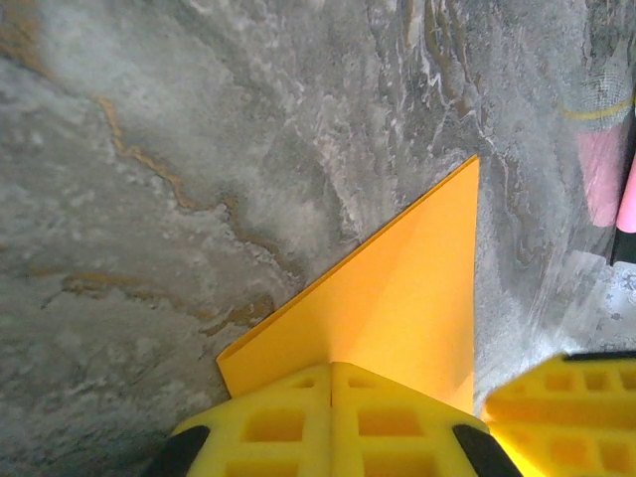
**Along the optical axis, what's the offset from pixel (305, 62) to the orange-yellow paper at (406, 297) in m? Tell me briefly.**
My estimate is 0.047 meters.

**Find which of pixel (79, 326) and pixel (521, 175) lies farther from the camera. Tell me briefly.**
Pixel (521, 175) is further away.

**What depth would a depth sensor at the camera report for pixel (376, 427) in m? Tell me briefly.**
About 0.071 meters from the camera.

**Depth of pixel (533, 359) minus depth of pixel (315, 350) in m? Tell me briefly.**
Pixel (533, 359) sits 0.186 meters further back.

**Tell me how far into the scene pixel (309, 129) sits, measured from the camera. I need it in m. Tell me briefly.**
Pixel (309, 129) sits about 0.070 meters away.

**Between the orange-yellow paper at (406, 297) and pixel (521, 175), how far is it in m? Tell me briefly.**
Roughly 0.082 meters.

